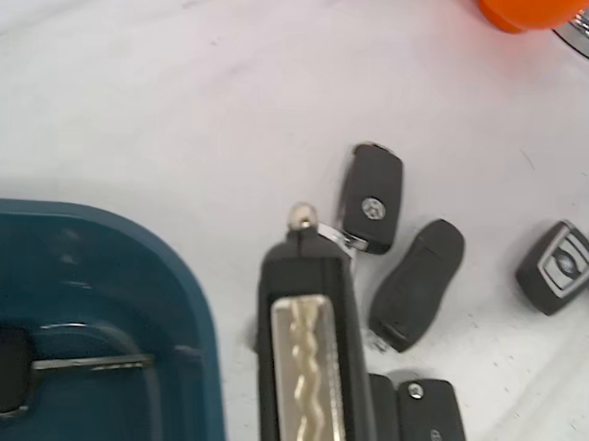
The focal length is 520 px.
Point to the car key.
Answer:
(315, 431)

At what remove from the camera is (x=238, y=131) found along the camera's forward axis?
298 millimetres

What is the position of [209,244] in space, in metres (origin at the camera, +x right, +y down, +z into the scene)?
(-0.040, 0.012, 0.260)

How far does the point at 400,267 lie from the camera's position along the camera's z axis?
26.4 centimetres

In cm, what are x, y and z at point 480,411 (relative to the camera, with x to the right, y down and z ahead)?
(9.7, 9.3, 25.9)

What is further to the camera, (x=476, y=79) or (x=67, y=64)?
(x=476, y=79)

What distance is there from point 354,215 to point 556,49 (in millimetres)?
293

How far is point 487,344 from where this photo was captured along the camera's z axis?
279 millimetres

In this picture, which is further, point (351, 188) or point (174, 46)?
point (174, 46)

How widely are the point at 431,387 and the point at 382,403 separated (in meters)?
0.028

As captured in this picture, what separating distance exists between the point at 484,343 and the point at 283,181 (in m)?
0.139

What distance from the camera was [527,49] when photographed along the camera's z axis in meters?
0.430

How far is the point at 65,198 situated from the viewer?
9.80 inches

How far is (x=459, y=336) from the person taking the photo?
277mm

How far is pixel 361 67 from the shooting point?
35.6cm

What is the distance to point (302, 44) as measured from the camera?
34.7cm

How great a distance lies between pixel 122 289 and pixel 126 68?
0.140m

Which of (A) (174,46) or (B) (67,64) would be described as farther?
(A) (174,46)
